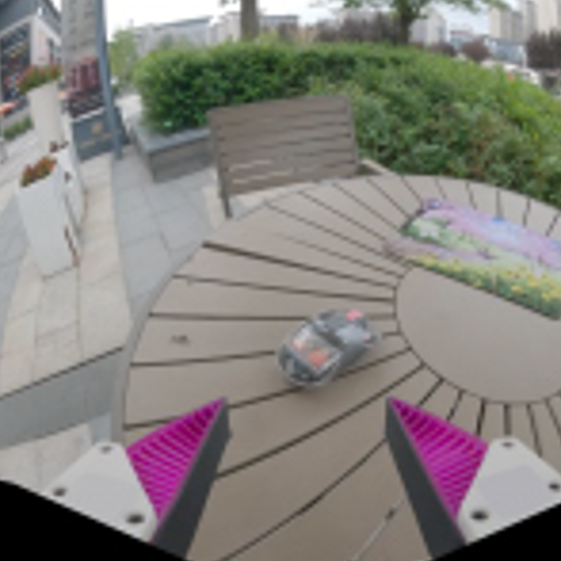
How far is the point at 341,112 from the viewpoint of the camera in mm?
1046

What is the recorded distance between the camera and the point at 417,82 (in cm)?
251.7

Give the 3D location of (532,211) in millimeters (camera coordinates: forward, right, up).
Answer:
(512, 495, 137)

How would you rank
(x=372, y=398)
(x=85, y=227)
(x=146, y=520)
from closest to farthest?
1. (x=146, y=520)
2. (x=372, y=398)
3. (x=85, y=227)

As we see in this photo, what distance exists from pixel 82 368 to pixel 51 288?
33.36 inches

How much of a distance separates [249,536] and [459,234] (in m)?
0.474

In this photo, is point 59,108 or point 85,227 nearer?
point 85,227

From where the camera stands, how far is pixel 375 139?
2303mm

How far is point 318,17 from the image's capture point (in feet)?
13.753

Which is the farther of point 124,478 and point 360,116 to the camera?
point 360,116

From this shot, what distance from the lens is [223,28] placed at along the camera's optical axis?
152.48 inches

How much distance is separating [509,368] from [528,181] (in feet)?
6.057

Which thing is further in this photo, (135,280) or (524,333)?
(135,280)

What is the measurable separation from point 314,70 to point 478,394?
388.3 centimetres

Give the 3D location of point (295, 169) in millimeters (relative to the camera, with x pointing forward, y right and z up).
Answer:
(1068, 46, 367)

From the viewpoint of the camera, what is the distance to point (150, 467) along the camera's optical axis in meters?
0.094

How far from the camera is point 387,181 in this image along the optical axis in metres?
0.630

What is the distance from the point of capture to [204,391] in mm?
289

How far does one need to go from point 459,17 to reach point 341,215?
644.5cm

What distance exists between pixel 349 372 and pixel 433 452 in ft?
0.639

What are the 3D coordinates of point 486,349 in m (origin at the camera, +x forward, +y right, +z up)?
(0.290, 0.209, -0.072)

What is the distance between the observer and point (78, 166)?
124.88 inches

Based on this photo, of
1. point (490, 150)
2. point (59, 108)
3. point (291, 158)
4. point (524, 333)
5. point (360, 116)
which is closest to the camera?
point (524, 333)
